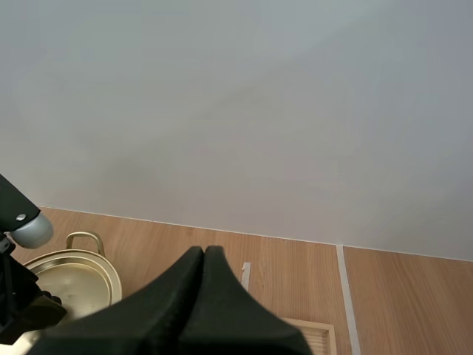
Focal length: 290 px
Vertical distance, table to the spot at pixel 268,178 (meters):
0.152
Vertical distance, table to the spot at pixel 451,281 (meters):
0.000
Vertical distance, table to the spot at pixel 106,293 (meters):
0.068
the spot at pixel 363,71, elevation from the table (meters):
0.325
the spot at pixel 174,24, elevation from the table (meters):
0.354
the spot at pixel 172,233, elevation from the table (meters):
0.000
